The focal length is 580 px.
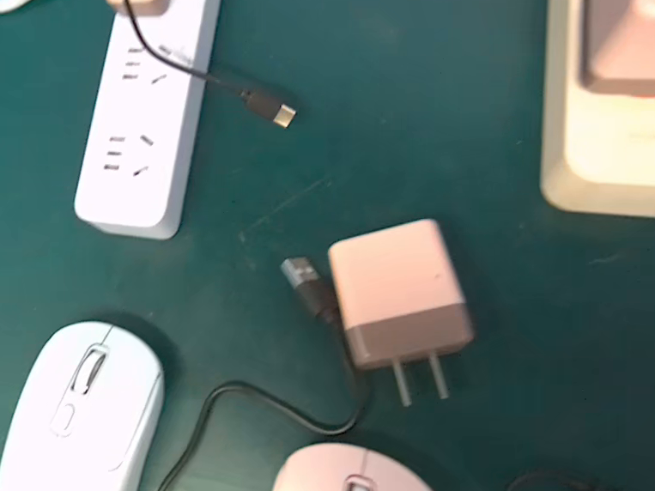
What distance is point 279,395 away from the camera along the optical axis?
246 millimetres

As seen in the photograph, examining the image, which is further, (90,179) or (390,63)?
(390,63)

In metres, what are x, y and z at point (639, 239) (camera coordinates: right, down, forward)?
(0.112, -0.001, 0.263)

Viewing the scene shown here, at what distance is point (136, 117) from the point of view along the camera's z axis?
25.8cm

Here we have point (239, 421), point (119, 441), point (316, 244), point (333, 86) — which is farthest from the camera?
point (333, 86)

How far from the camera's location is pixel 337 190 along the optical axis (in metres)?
0.272

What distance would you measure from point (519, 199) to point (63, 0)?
0.840 ft

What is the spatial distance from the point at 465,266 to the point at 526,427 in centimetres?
6.1

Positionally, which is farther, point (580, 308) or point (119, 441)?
point (580, 308)

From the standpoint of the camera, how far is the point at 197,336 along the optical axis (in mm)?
254

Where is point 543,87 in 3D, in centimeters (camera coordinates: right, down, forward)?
(8.5, -6.1, 28.3)

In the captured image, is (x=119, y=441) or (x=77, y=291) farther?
(x=77, y=291)

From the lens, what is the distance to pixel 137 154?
0.252 meters

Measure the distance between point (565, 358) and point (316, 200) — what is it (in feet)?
0.363

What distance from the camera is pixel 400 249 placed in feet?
0.775

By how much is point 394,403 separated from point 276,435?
0.048 meters

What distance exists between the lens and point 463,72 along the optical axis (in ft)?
0.939

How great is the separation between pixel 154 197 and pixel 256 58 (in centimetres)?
8.9

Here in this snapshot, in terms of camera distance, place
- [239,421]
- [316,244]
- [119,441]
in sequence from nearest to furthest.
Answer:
1. [119,441]
2. [239,421]
3. [316,244]

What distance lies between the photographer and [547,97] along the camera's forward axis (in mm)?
273

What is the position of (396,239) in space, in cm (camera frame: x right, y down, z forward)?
(2.3, -0.2, 23.8)

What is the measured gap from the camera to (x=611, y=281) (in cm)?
25.9

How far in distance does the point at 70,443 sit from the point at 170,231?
9.9 centimetres
